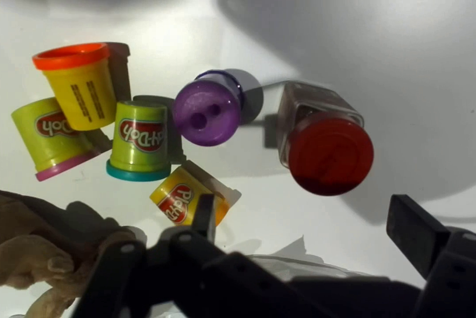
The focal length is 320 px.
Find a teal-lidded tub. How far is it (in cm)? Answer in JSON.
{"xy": [139, 141], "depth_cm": 24.0}
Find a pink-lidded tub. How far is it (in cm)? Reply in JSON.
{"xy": [44, 137], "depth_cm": 24.4}
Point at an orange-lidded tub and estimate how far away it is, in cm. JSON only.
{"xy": [79, 88], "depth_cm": 22.6}
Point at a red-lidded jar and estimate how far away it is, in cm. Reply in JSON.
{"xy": [331, 155], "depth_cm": 16.1}
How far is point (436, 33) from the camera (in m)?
0.241
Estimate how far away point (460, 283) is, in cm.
8.6
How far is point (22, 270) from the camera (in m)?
0.250
